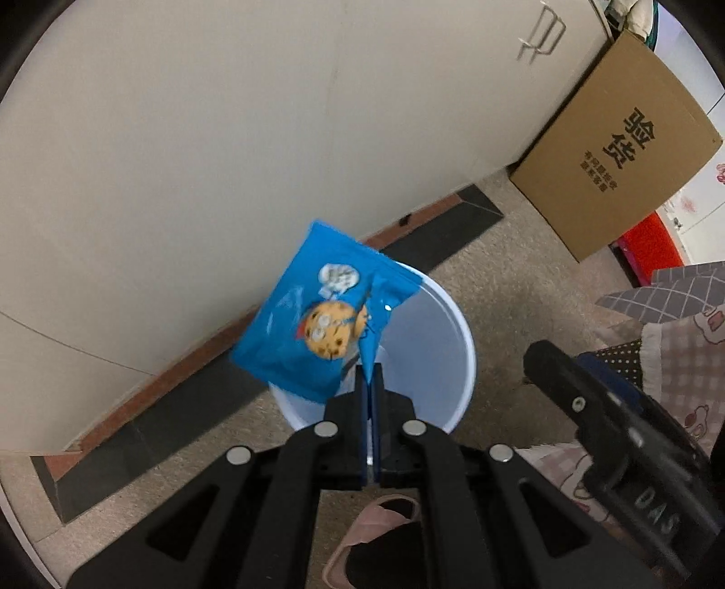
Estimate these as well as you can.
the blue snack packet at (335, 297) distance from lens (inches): 5
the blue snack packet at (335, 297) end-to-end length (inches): 3
